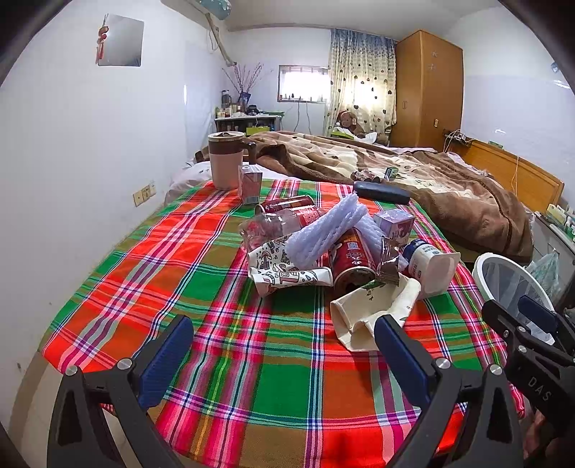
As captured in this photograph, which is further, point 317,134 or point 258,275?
point 317,134

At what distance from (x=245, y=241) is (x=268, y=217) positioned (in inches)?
1.58

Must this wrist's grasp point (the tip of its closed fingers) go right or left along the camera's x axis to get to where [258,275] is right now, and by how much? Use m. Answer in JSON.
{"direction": "left", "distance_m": 0.026}

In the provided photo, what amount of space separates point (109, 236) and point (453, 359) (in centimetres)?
148.7

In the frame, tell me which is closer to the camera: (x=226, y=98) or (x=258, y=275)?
(x=258, y=275)

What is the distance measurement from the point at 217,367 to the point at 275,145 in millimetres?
969

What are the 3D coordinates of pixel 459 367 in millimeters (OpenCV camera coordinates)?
(175, 115, 147)

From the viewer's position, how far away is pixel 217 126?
7.238 ft

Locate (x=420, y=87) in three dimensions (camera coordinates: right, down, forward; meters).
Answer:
(1.349, -1.643, 1.424)

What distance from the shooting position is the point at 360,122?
2321 mm

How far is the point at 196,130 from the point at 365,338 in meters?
2.255

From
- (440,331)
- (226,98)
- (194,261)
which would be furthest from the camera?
(226,98)

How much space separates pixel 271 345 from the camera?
0.183m

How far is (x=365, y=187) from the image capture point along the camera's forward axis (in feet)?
1.615

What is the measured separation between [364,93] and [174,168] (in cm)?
237.6

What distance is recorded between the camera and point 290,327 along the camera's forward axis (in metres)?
0.200

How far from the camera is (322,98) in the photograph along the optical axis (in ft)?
7.426

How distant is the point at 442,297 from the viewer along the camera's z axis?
230 millimetres

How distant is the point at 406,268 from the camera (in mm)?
251

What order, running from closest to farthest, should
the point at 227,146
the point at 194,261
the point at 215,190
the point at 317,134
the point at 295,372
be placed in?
the point at 295,372 → the point at 194,261 → the point at 227,146 → the point at 215,190 → the point at 317,134

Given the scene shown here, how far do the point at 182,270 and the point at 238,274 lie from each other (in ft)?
0.247

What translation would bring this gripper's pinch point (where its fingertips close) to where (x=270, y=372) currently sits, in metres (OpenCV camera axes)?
(-0.012, 0.063, 0.031)

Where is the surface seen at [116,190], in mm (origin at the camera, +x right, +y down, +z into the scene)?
(-1015, -374, 1005)

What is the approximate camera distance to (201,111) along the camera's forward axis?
1.794m

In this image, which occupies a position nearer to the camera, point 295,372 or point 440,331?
point 295,372

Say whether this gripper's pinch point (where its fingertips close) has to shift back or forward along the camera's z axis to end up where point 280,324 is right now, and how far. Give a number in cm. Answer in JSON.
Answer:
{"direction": "forward", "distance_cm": 7.3}

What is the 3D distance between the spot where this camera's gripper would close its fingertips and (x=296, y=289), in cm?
11.6
